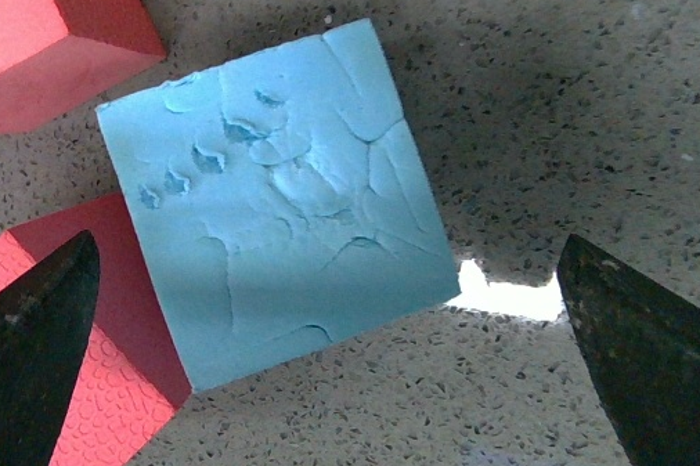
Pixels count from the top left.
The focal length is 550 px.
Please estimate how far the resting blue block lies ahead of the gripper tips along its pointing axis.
0.012 m.
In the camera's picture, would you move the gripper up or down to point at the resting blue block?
Up.
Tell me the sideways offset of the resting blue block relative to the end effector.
Left: 0.009 m.
